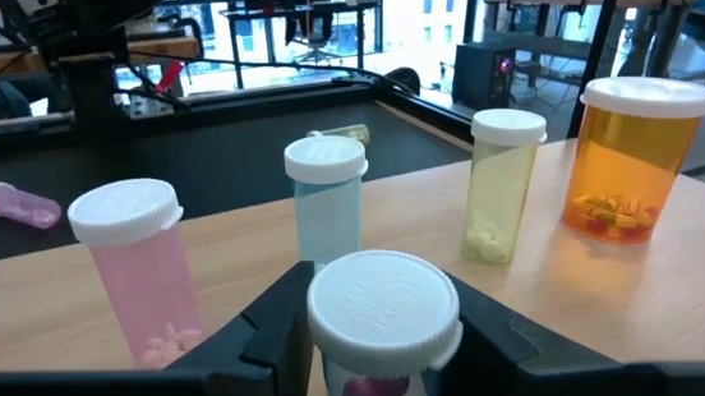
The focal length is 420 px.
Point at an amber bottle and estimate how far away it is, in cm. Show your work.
Position in the image: (632, 157)
Opposite edges: (623, 243), (651, 78)
Size in the image = √((651 - 623)² + (243 - 78)²) = 167 px
Physical size ≈ 7.4 cm
Depth = focal length × physical size / size in the image = 420 × 7.4 / 167 = 18.6 cm
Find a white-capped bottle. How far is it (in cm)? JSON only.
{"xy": [382, 319], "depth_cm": 7.5}
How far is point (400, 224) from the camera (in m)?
0.219
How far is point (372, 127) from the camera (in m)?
0.489
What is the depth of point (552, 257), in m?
0.185
